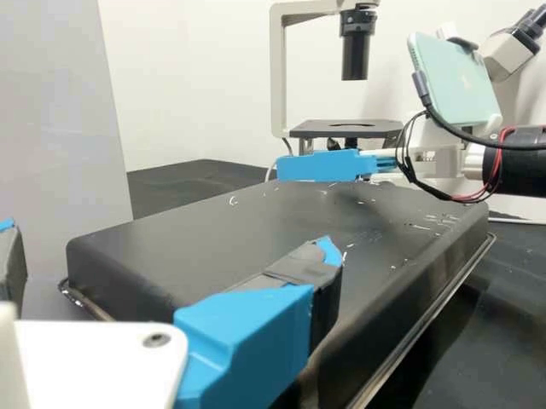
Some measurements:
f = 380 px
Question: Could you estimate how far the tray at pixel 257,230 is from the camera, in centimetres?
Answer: 31.9

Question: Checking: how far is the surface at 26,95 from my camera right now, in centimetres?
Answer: 29.0

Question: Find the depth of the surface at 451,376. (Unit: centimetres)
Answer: 27.8

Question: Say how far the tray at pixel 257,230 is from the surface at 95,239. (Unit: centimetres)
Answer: 12.5

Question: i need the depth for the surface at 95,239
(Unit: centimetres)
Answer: 29.6

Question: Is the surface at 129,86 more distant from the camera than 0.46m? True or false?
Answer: True.

